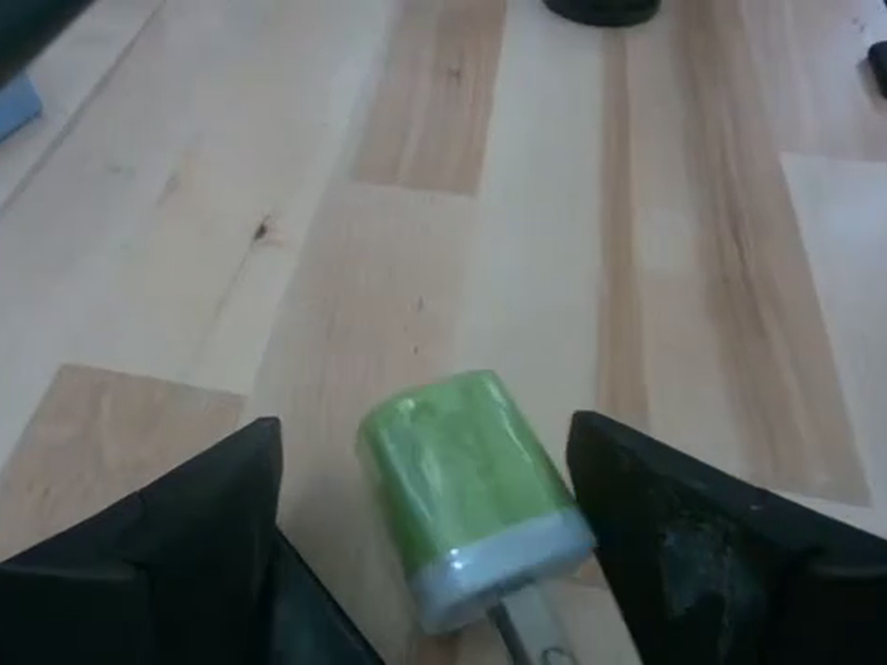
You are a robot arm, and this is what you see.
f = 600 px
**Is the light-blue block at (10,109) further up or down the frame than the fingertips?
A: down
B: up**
B: up

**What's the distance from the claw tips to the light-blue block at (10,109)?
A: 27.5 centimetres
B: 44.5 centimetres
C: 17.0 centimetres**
C: 17.0 centimetres

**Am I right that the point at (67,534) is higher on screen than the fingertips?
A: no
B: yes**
A: no

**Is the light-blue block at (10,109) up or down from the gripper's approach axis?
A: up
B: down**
A: up

